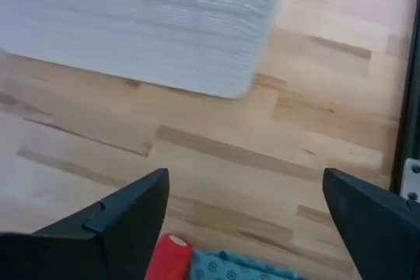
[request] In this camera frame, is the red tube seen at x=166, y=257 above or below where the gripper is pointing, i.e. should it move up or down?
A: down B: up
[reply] A
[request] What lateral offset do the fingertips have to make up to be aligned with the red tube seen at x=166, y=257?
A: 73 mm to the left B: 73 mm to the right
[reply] A
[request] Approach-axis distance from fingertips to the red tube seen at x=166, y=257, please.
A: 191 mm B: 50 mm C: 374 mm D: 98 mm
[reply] D
